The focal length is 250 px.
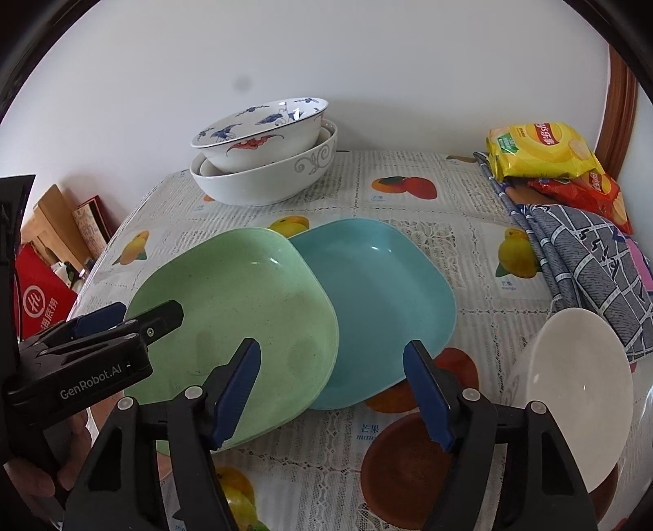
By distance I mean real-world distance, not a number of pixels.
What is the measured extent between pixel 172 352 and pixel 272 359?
7.7cm

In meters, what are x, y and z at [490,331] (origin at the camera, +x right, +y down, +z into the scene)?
(0.126, 0.042, 0.168)

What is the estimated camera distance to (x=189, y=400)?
0.065 m

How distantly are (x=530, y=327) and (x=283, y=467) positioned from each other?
0.219 m

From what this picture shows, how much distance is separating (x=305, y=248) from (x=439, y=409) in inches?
6.82

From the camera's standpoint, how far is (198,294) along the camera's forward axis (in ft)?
0.562

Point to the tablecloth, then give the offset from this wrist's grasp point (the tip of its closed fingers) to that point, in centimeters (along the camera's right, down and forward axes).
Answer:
(369, 429), offset (2.3, 6.1, 1.1)

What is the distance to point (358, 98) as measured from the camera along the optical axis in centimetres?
31.7

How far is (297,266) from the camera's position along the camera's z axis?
0.153 metres

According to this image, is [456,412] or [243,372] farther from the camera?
[243,372]

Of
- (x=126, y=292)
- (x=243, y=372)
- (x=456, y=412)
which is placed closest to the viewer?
(x=456, y=412)

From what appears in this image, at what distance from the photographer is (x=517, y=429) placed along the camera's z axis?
0.052m

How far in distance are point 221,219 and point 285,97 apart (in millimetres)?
228

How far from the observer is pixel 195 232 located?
280mm

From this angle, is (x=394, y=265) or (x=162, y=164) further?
(x=162, y=164)

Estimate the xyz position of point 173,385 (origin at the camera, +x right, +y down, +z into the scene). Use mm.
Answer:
(-106, 71, 133)

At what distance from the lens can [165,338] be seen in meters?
0.151

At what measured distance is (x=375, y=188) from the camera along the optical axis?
294 millimetres
